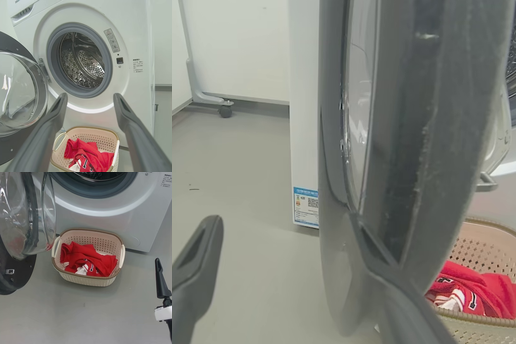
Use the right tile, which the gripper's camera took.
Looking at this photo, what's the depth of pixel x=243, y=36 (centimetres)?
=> 109.4 centimetres
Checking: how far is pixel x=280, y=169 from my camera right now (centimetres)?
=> 97.1 centimetres
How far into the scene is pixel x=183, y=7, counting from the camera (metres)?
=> 1.064 metres
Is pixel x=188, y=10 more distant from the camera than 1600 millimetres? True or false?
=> false
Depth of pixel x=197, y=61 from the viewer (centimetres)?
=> 117.7 centimetres
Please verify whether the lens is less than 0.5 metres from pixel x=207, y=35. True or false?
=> false
